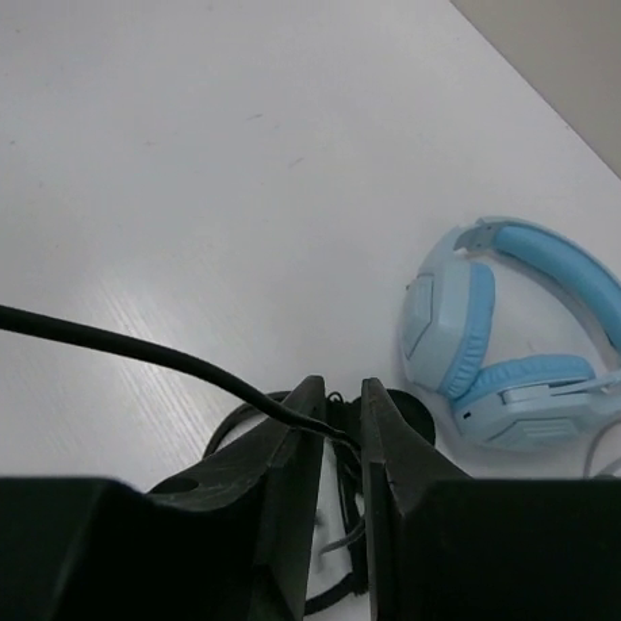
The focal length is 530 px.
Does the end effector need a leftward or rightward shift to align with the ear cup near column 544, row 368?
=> Right!
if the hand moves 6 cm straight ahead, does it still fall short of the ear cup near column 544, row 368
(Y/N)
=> Y.
